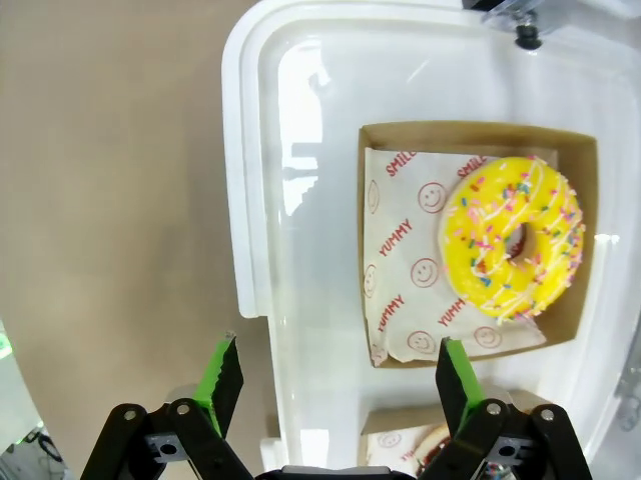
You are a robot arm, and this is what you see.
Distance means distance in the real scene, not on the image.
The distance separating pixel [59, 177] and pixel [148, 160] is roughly 3.1 inches.
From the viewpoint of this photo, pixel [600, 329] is 8.7 inches away.
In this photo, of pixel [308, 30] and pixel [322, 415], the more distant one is pixel [322, 415].
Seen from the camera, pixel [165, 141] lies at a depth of 7.9 inches.
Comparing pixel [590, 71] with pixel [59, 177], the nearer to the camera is pixel [590, 71].
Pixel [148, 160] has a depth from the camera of 8.0 inches.
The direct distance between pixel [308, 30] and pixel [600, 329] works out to 11.5 inches.
